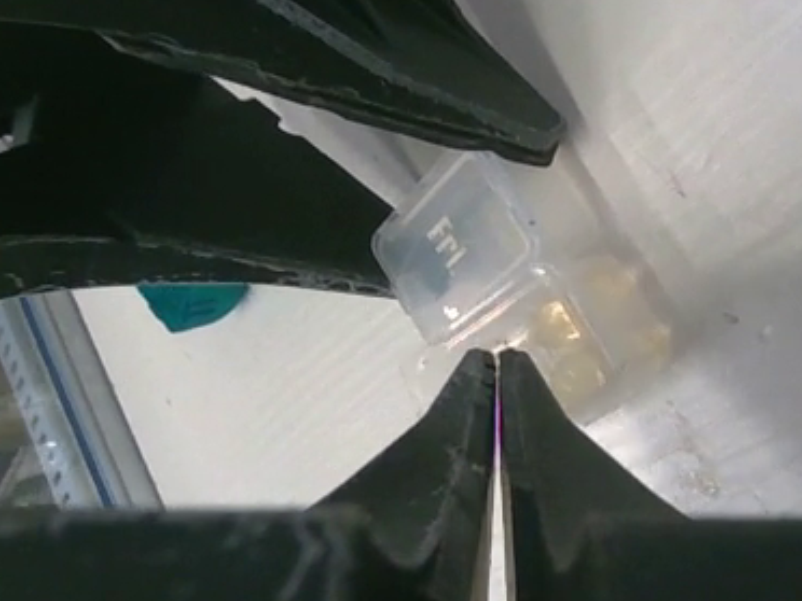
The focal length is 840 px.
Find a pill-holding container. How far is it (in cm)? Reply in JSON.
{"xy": [499, 261], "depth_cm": 16.2}
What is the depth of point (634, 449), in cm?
17.6
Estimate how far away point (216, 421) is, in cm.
29.4
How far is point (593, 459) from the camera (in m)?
0.094
